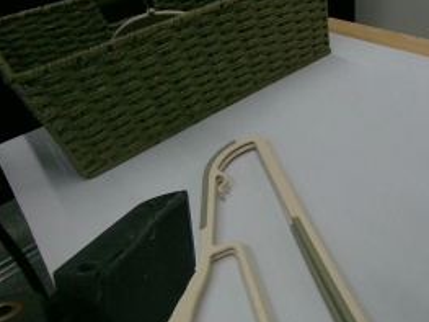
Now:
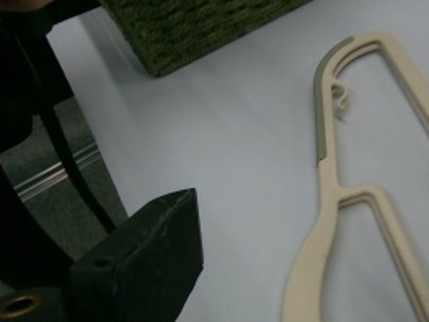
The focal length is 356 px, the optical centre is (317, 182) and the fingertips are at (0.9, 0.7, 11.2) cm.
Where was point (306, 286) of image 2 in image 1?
[181, 316]
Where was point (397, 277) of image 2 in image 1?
[250, 310]
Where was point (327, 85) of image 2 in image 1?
[212, 176]
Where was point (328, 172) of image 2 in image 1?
[206, 236]
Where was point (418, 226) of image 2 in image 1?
[265, 269]
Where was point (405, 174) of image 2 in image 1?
[261, 233]
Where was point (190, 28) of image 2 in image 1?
[113, 141]
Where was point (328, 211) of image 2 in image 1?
[203, 263]
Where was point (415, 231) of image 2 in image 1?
[263, 272]
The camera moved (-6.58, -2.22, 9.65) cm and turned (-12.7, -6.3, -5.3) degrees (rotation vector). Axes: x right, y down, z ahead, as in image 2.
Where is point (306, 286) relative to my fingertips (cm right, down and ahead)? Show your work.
Same point in image 1: (181, 316)
Lens distortion: small
With the camera's turn undone = (181, 316) rotated by (12.7, 6.3, 5.3) degrees = (223, 219)
Parallax in x = 223 - 306 = -83 px
Pixels from centre = 223 - 317 = -94 px
Depth = (focal length · move right - pixels from centre · move ahead) / parallax = (356 · (-6.58) - (-94) · 9.65) / (-83) = (-2342.48 - (-907.1)) / (-83) = -1435.38 / (-83) = 17.3 cm
Right of the camera = (x - centre x) · depth / focal length = (306 - 317) · 17.3 / 356 = -0.5 cm
Down from the camera = (y - centre y) · depth / focal length = (286 - 182) · 17.3 / 356 = 5.1 cm
From the fingertips = (right, down, depth) - fingertips = (-0.5, 5.1, 17.3) - (0.9, 0.7, 11.2) = (-1.4, 4.4, 6.1) cm
Between the fingers? no
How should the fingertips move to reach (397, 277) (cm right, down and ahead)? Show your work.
Same point in image 1: (250, 310)
Lens distortion: small
With the camera's turn undone = (250, 310) rotated by (12.7, 6.3, 5.3) degrees = (285, 221)
Parallax in x = 285 - 397 = -112 px
Pixels from centre = 285 - 317 = -32 px
Depth = (focal length · move right - pixels from centre · move ahead) / parallax = (356 · (-6.58) - (-32) · 9.65) / (-112) = (-2342.48 - (-308.8)) / (-112) = -2033.68 / (-112) = 18.2 cm
Right of the camera = (x - centre x) · depth / focal length = (397 - 317) · 18.2 / 356 = 4.1 cm
Down from the camera = (y - centre y) · depth / focal length = (277 - 182) · 18.2 / 356 = 4.9 cm
From the fingertips = (right, down, depth) - fingertips = (4.1, 4.9, 18.2) - (0.9, 0.7, 11.2) = (3.2, 4.2, 7.0) cm
Between the fingers? no
